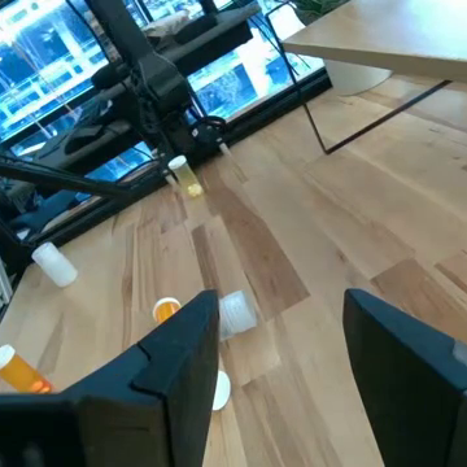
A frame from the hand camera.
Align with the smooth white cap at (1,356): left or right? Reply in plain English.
From what I can see, left.
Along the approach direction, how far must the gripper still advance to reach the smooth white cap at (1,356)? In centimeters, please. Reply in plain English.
The smooth white cap at (1,356) is 22.4 centimeters ahead.
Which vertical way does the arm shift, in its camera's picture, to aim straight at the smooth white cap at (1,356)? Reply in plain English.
Down.
